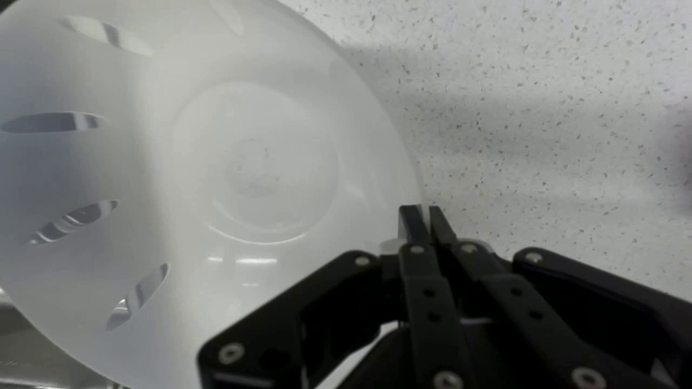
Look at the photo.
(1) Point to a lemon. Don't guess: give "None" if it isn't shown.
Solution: None
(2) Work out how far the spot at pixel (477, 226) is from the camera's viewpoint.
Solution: 0.295 m.
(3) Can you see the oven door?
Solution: Nope.
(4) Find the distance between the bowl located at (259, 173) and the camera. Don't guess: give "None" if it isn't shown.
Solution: 0.252 m.
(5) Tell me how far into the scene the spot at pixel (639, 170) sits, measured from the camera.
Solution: 0.267 m.
